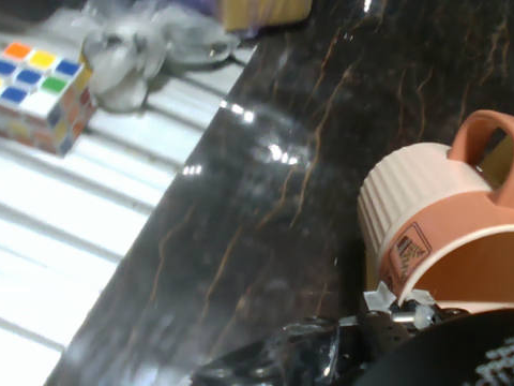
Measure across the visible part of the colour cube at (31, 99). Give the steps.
Real size ≈ 6.7 cm
Edge pixels: (19, 140), (47, 52)
Apparent size = √((47 - 19)² + (140 - 52)²) = 92 px
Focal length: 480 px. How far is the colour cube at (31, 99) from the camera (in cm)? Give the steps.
Depth = focal length × real size / apparent size = 480 × 6.7 / 92 = 35.0 cm
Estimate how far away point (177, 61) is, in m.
0.426
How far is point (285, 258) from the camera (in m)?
0.372
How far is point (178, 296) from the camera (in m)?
0.342
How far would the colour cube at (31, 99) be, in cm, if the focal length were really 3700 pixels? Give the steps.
Depth = focal length × real size / apparent size = 3700 × 6.7 / 92 = 269.5 cm
